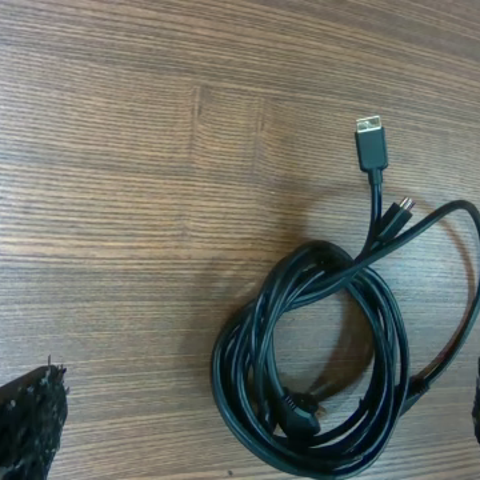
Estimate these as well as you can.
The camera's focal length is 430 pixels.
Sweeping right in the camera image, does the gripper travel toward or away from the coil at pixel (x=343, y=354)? toward
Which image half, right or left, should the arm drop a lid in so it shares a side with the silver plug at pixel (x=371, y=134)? right
